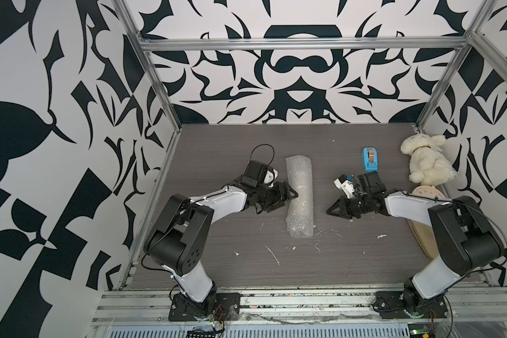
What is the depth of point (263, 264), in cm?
83.8
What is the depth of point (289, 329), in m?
0.72
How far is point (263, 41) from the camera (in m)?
0.95
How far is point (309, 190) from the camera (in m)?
0.94
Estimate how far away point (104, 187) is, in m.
0.81
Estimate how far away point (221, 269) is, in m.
0.83
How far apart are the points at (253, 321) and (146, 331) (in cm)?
29.8
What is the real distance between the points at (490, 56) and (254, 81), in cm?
83.1
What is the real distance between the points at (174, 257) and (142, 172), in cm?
66.1
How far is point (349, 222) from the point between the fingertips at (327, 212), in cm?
9.5
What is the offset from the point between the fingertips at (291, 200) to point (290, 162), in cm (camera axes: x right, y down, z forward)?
0.0, -13.0, 9.2
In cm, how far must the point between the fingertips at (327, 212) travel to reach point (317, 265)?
17.7
